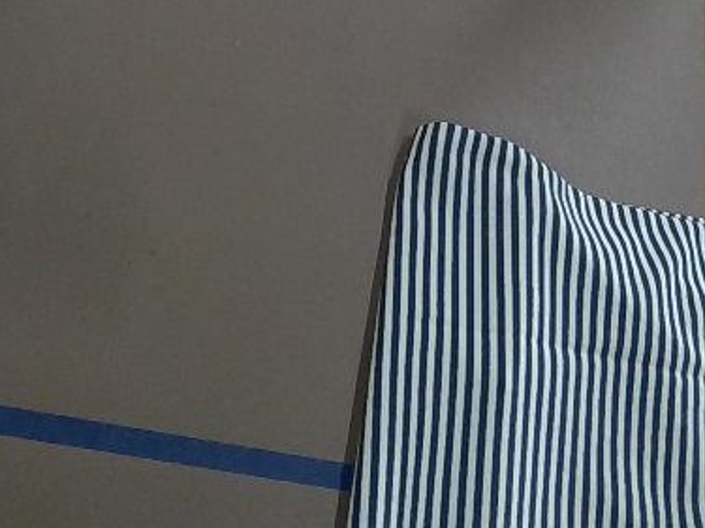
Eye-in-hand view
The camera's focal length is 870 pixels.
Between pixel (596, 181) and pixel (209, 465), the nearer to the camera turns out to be pixel (209, 465).
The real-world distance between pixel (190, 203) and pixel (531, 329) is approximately 15.2 cm.
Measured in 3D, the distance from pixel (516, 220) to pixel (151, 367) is 16.6 cm.
